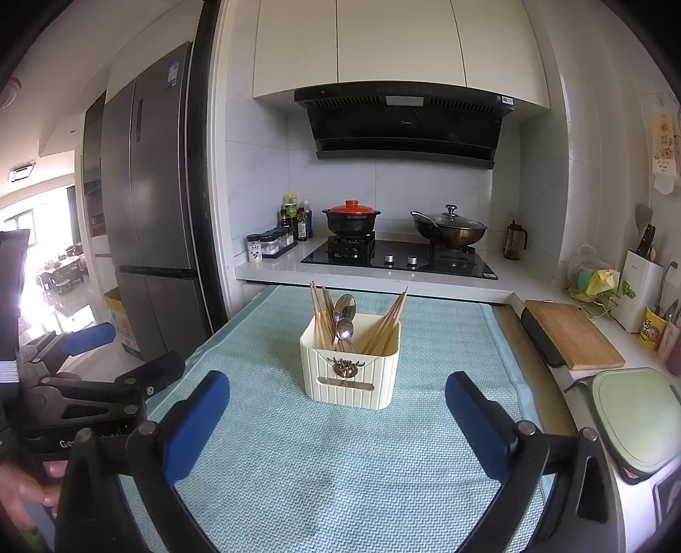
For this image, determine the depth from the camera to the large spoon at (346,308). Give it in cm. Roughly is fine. ~48 centimeters.
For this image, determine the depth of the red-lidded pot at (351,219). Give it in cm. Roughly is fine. ~102 centimeters.
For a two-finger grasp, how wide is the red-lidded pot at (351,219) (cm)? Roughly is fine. ~20 centimeters.
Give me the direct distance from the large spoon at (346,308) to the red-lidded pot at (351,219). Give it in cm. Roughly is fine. ~64 centimeters.
